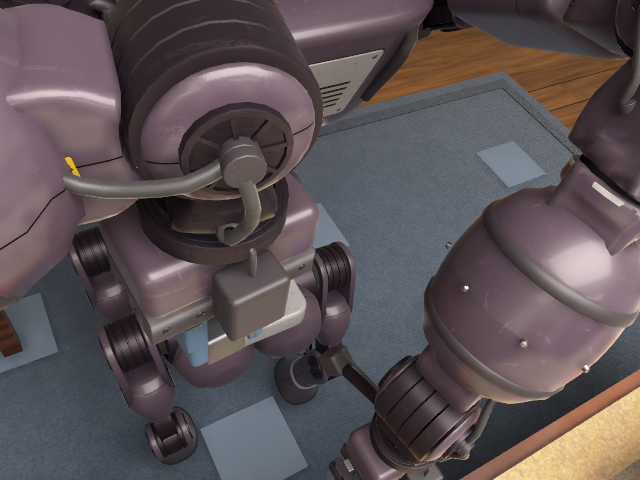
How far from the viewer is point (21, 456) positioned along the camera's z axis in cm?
132.2

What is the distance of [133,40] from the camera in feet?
0.625

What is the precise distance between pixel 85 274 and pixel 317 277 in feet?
1.475

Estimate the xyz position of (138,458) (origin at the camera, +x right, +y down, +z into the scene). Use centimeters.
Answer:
(-43.2, 52.0, 135.5)

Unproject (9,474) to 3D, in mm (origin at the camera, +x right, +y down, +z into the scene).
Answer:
(-706, 533, 1295)

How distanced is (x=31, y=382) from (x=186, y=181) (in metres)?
1.465

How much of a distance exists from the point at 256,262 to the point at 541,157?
2.235m

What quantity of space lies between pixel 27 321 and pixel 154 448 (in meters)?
0.656

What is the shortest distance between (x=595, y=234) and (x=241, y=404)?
4.124 ft

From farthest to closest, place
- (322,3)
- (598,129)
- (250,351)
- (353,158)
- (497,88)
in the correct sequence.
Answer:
(497,88)
(353,158)
(250,351)
(322,3)
(598,129)

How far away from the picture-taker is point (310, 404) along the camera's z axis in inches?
58.94

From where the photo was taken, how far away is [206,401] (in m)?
1.463

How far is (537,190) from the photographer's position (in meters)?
0.390

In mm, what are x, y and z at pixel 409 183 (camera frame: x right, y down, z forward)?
(325, -205, 2070)

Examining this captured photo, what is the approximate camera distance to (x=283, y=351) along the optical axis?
106.9cm

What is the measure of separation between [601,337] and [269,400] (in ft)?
3.993

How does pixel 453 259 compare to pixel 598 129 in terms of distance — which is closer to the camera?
pixel 598 129

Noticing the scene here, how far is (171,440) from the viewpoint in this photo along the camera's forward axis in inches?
43.78

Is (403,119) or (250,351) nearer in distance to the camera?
(250,351)

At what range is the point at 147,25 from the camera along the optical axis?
189 millimetres

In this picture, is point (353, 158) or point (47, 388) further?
point (353, 158)

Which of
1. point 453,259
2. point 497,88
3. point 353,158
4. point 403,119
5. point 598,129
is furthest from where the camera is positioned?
point 497,88

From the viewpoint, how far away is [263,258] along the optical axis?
0.269 m
